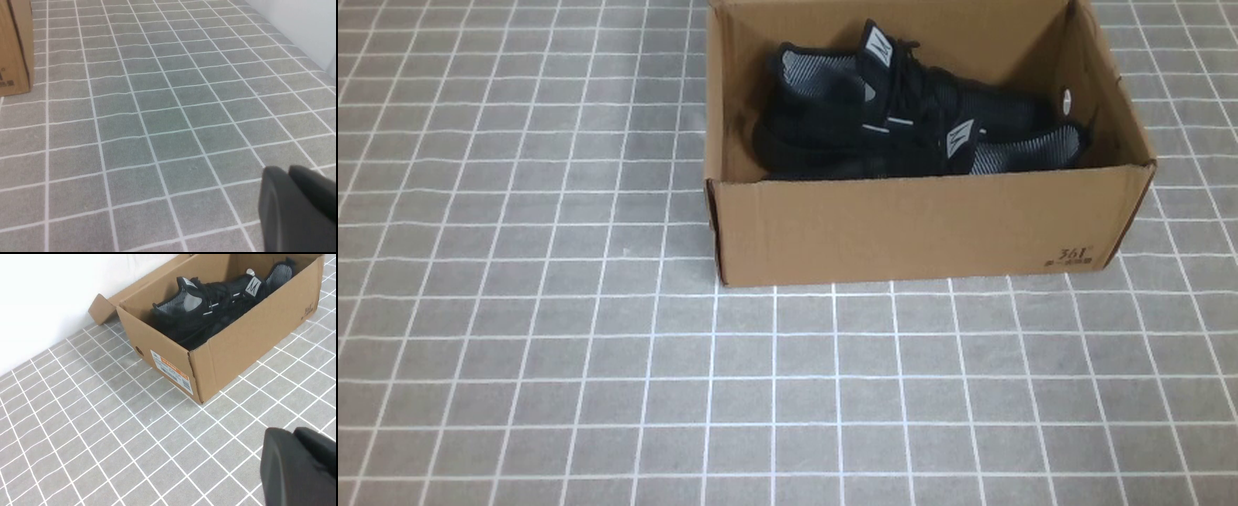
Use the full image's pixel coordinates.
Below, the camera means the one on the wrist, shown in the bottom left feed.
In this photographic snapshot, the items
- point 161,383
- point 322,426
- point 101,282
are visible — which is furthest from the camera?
point 101,282

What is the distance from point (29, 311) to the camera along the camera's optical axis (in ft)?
2.257

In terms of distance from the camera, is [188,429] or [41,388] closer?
[188,429]

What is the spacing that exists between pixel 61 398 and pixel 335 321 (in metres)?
0.554

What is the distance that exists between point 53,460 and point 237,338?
0.369 meters

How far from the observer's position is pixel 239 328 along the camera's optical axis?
1.608 feet

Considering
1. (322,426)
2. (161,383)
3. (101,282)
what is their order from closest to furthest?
(322,426)
(161,383)
(101,282)

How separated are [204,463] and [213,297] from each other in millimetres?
333

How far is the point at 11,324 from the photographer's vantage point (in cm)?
67.9

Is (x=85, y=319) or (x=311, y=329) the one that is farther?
(x=85, y=319)

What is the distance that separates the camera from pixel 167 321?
2.016ft

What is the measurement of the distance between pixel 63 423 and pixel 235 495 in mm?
340

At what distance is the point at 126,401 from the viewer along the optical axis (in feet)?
1.957

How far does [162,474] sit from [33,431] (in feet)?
0.907

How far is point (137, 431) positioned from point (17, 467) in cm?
21.7

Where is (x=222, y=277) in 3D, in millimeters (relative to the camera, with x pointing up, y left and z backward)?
(241, -129, -722)

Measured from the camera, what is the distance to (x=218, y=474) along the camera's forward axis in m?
0.457

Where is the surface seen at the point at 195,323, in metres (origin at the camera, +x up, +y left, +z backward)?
(0.118, -0.058, -0.615)

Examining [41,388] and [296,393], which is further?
[41,388]

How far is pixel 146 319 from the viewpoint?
2.189 ft

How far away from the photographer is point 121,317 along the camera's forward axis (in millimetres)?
609

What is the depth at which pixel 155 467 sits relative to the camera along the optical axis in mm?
491

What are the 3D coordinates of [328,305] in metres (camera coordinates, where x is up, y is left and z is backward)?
(0.160, -0.328, -0.646)
